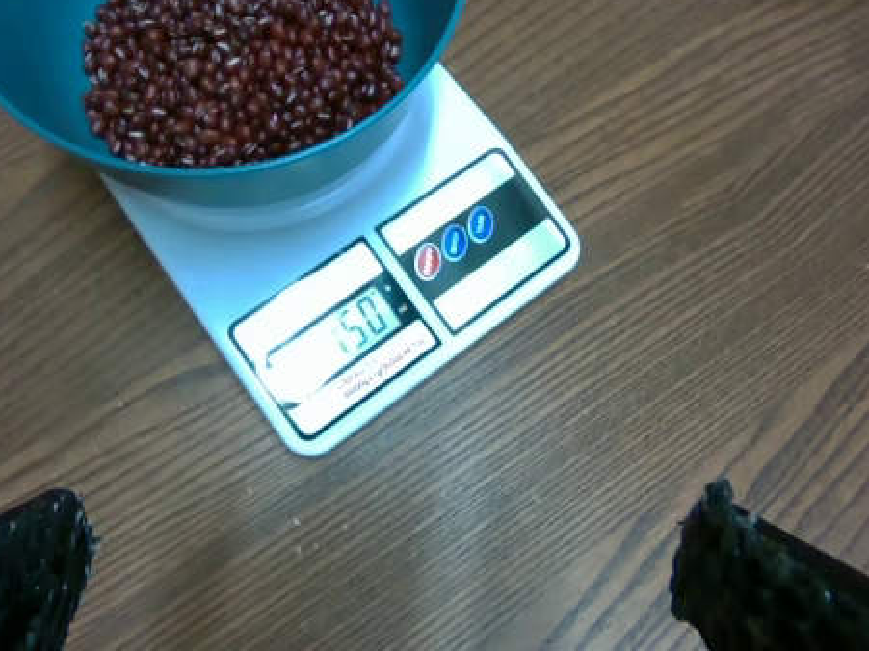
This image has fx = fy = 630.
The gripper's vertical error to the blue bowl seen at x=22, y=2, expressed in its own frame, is seven centimetres up.
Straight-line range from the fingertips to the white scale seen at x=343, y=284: seventeen centimetres.
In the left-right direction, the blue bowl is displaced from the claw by thirteen centimetres to the left.
